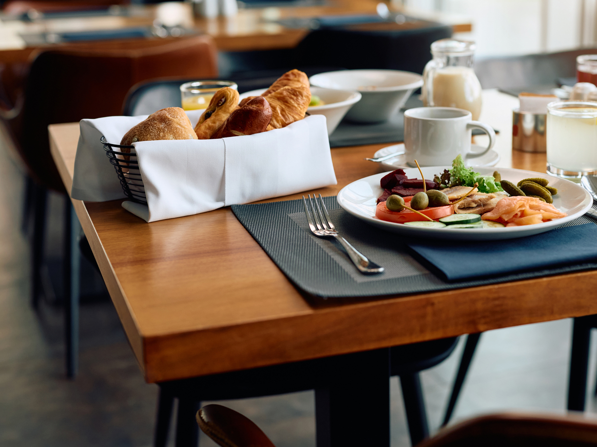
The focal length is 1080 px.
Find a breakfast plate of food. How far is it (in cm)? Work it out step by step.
Position in the image: (465, 201)
Edge pixels: (337, 199), (590, 204)
Span in the image = √((590 - 337)² + (204 - 199)²) = 253 px
True span ≈ 25.9 cm
Depth = focal length × true span / span in the image = 1080 × 25.9 / 253 = 110.6 cm
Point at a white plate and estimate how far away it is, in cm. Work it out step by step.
Position in the image: (373, 188)
Edge pixels: (337, 201), (590, 206)
Span in the image = √((590 - 337)² + (206 - 201)²) = 253 px
True span ≈ 26.6 cm
Depth = focal length × true span / span in the image = 1080 × 26.6 / 253 = 113.5 cm
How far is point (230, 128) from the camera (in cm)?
120.7
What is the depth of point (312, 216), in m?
1.150
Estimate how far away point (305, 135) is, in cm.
121.8
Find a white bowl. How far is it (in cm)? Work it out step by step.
Position in the image: (330, 106)
Edge pixels: (242, 93), (352, 106)
Span in the image = √((352 - 242)² + (106 - 93)²) = 111 px
True span ≈ 15.2 cm
Depth = focal length × true span / span in the image = 1080 × 15.2 / 111 = 147.9 cm
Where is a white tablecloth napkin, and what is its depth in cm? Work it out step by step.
Position in the image: (205, 167)
Edge pixels: (74, 172), (330, 160)
Span in the image = √((330 - 74)² + (172 - 160)²) = 256 px
True span ≈ 28.3 cm
Depth = focal length × true span / span in the image = 1080 × 28.3 / 256 = 119.4 cm
